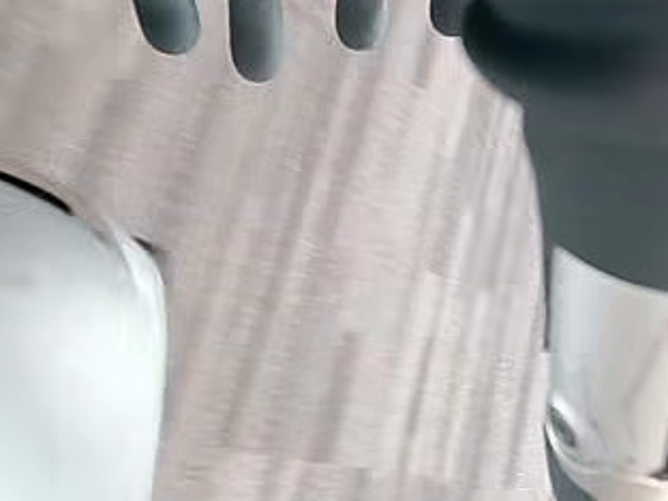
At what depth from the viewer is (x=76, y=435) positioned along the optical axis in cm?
20.1

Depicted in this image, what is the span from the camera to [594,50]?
0.061 m

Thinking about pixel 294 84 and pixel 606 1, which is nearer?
pixel 606 1

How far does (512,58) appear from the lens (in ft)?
0.215

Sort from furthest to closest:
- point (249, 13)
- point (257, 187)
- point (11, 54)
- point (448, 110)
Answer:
1. point (448, 110)
2. point (257, 187)
3. point (11, 54)
4. point (249, 13)

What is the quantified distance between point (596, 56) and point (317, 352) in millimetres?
626

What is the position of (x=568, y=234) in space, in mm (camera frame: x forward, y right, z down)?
(76, 28, -2)

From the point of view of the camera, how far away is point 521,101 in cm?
6.9

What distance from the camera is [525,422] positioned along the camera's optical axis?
86.7cm

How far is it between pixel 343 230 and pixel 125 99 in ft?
0.869

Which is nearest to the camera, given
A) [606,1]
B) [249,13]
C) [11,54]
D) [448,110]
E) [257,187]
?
[606,1]

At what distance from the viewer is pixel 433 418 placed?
2.556 feet

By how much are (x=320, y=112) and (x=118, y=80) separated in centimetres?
21.8

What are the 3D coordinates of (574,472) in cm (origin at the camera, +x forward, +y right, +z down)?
(9.6, 3.5, 3.2)

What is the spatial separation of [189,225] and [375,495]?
36.9 cm

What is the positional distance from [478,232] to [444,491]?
314 millimetres

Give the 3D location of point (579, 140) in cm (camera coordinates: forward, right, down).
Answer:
(6.7, 2.6, -1.2)

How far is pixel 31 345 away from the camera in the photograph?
192 mm

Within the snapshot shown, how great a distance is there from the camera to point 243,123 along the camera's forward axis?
0.613 metres

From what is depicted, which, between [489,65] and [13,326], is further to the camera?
[13,326]

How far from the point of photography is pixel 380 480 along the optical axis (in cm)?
73.2

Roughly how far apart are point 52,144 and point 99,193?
0.052 m
